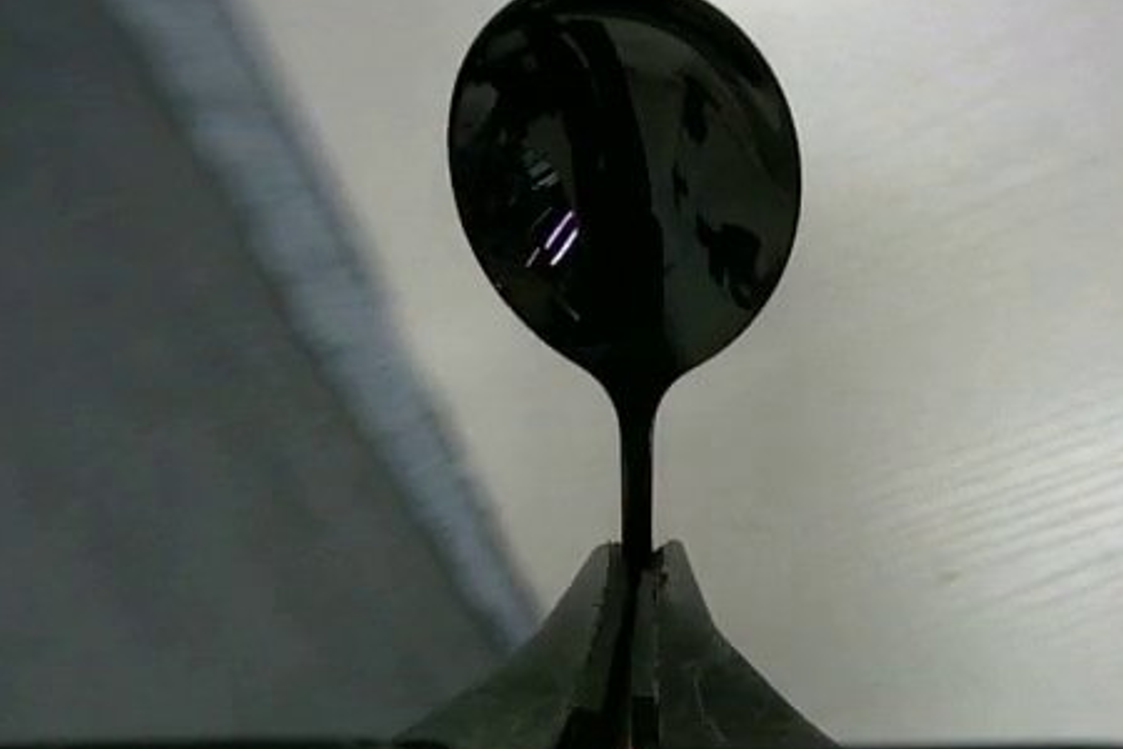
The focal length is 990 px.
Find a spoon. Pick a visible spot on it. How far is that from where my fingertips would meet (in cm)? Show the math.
Where the fingertips would meet: at (641, 562), depth ≈ 14.9 cm
Spoon: at (625, 146), depth ≈ 11.3 cm
Forward = object depth - fingertip depth = 11.3 - 14.9 = -3.6 cm
Right of the fingertips ≈ -0.1 cm
Down from the fingertips ≈ -5.2 cm
Total distance = √(forward² + right² + down²) = √((-3.6)² + (-0.1)² + (-5.2)²) = 6.3 cm
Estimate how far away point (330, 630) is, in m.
0.296
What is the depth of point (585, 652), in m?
0.098
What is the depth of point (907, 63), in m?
0.239
